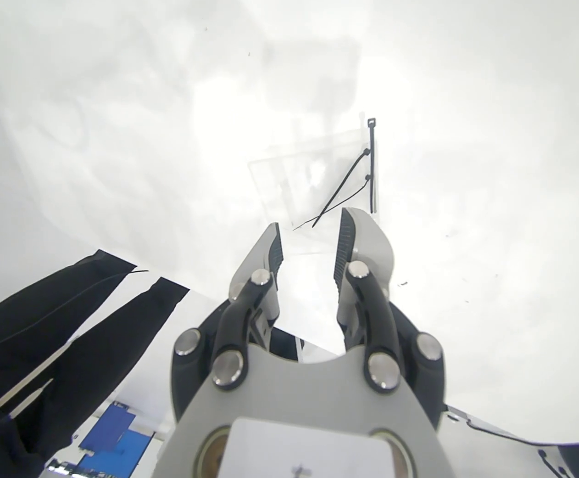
**Question:** Tell me how far it is between pixel (304, 245) and pixel (403, 211). [inches] Return JSON.
**Answer:** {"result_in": 4.4}

**Question:** What's the length of the vector from pixel (131, 444) to pixel (483, 36) (inches)? Return JSON.
**Answer:** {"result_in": 258.3}

**Question:** Given pixel (304, 245) and pixel (403, 211), return the one closer to the camera. Return JSON.
**Answer:** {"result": "pixel (403, 211)"}

**Question:** How much more distant than pixel (483, 36) is pixel (121, 242) (inches)? Return JSON.
**Answer:** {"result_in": 8.4}

**Question:** Is pixel (112, 441) or pixel (173, 20) the nearer one? Return JSON.
**Answer:** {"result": "pixel (173, 20)"}

**Question:** What's the depth of pixel (131, 444) in this frame (inches)? Return JSON.
**Answer:** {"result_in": 173.3}

